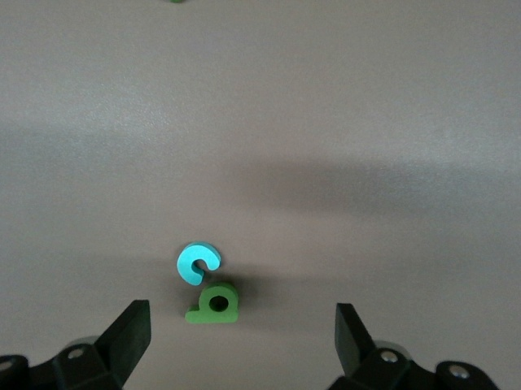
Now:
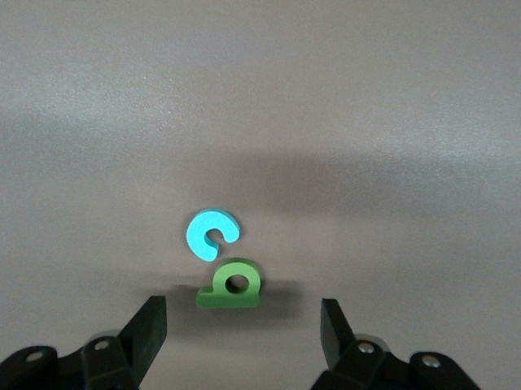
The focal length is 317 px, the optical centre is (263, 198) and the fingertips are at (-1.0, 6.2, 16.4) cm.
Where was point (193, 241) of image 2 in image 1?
[182, 269]
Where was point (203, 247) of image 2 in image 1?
[190, 274]
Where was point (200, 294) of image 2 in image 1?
[189, 312]
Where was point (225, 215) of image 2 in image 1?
[208, 248]
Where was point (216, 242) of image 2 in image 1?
[202, 269]
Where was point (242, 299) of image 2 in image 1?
[223, 315]
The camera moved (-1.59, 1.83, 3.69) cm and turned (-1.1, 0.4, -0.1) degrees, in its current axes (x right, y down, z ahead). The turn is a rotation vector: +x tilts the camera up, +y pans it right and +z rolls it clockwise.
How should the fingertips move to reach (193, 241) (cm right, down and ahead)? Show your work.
Same point in image 1: (182, 269)
Lens distortion: small
Corrected for the turn = (182, 269) rotated by (1.1, -0.4, 0.1) degrees = (180, 263)
Shift in y = 263 - 241 = 22 px
Pixels from centre = 263 - 198 = 65 px
Depth = (focal length * move down - pixels from centre * move ahead) / shift = (317 * 1.83 - 65 * 3.69) / 22 = (580.11 - 239.85) / 22 = 340.26 / 22 = 15.5 cm
Right of the camera = (x - centre x) * depth / focal length = (193 - 263) * 15.5 / 317 = -3.4 cm
Down from the camera = (y - centre y) * depth / focal length = (241 - 198) * 15.5 / 317 = 2.1 cm
Offset = (right, down, depth) - fingertips = (-3.4, 2.1, 15.5) - (-1.0, 6.2, 16.4) = (-2.4, -4.1, -0.9) cm
If I closed now, would that point be between the fingertips? no
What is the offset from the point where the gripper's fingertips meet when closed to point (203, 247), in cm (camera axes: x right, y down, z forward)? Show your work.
Same point in image 1: (190, 274)
Lens distortion: small
Corrected for the turn = (190, 274) rotated by (1.1, -0.4, 0.1) degrees = (188, 268)
Shift in y = 268 - 247 = 21 px
Pixels from centre = 268 - 198 = 70 px
Depth = (focal length * move down - pixels from centre * move ahead) / shift = (317 * 1.83 - 70 * 3.69) / 21 = (580.11 - 258.3) / 21 = 321.81 / 21 = 15.3 cm
Right of the camera = (x - centre x) * depth / focal length = (203 - 263) * 15.3 / 317 = -2.9 cm
Down from the camera = (y - centre y) * depth / focal length = (247 - 198) * 15.3 / 317 = 2.4 cm
Offset = (right, down, depth) - fingertips = (-2.9, 2.4, 15.3) - (-1.0, 6.2, 16.4) = (-1.9, -3.8, -1.1) cm
If I closed now, would that point be between the fingertips? no
